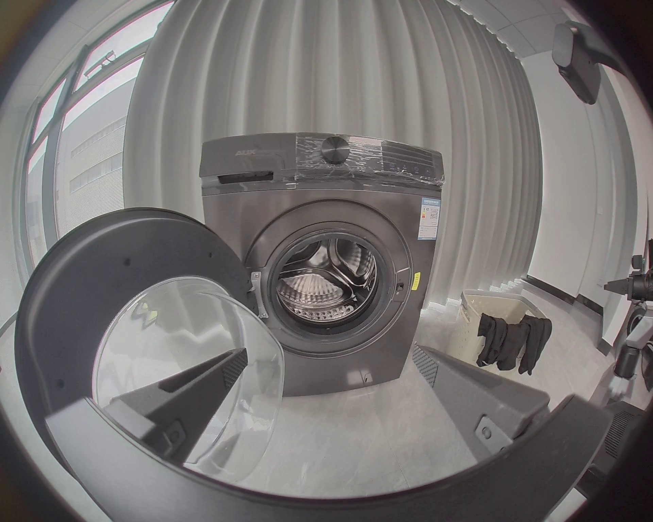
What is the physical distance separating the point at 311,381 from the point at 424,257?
1.808 feet

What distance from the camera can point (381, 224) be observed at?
406 mm

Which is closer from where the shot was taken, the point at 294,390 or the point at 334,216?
the point at 334,216

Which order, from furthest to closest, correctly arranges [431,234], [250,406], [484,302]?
[484,302] → [431,234] → [250,406]

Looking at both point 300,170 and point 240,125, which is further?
point 240,125

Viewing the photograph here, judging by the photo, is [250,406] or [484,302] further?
[484,302]

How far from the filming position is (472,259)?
1.06 metres

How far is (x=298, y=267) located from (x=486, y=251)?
4.609 ft

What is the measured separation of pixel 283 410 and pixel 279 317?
0.40 m

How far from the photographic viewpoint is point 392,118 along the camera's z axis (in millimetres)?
699

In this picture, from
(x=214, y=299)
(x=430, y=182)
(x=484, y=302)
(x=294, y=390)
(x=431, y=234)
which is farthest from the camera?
(x=484, y=302)

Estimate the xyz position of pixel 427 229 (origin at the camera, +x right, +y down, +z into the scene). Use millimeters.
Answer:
(267, -83, 422)

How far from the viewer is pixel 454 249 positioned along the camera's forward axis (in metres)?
1.00

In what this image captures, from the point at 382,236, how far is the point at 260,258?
0.30 meters

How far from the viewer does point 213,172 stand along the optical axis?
30.2 cm

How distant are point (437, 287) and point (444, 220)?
1.597 ft

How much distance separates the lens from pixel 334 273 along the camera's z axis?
748mm

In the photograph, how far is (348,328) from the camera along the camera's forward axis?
51.1 cm

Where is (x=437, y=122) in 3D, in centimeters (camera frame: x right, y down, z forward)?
(63.5, -78.9, 72.7)

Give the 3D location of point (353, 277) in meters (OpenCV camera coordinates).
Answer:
(0.123, 0.072, 0.767)

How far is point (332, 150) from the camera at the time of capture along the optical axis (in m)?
0.32

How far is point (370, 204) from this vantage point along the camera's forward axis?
382 mm

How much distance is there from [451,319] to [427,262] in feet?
2.85
